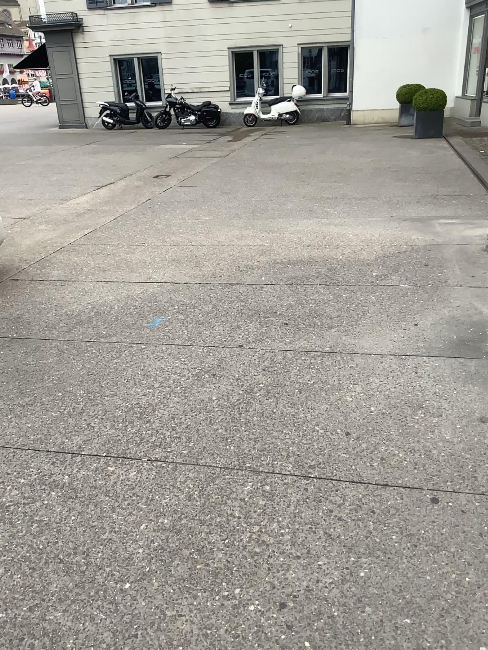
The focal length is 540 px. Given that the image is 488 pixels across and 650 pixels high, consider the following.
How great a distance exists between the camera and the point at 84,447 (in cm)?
254

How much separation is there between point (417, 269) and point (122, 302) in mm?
2392

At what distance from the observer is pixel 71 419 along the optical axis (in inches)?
109

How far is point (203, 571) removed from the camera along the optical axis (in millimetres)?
1852

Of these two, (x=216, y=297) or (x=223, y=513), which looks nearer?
(x=223, y=513)

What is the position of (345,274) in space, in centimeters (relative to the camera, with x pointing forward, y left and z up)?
(443, -84, 36)

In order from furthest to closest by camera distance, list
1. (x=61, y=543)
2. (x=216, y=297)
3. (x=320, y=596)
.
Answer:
1. (x=216, y=297)
2. (x=61, y=543)
3. (x=320, y=596)

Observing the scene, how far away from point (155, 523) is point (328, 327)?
188 cm

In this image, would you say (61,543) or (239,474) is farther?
(239,474)

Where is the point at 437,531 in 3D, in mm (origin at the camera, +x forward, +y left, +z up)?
(1940, -697, -764)

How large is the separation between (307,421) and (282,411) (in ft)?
0.50

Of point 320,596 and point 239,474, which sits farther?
point 239,474

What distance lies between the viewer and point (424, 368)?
9.77 ft

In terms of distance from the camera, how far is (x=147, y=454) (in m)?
2.45

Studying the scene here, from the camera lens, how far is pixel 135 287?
4.52m

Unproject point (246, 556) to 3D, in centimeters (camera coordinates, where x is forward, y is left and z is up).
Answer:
(190, -1, -84)

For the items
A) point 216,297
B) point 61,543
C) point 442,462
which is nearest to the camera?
point 61,543

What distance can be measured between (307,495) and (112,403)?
122 cm

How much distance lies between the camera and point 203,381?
3.03 m

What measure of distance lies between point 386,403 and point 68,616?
1683 millimetres

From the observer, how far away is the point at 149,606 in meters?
1.74

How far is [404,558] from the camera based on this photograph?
1.84 metres

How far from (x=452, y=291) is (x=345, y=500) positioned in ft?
7.65
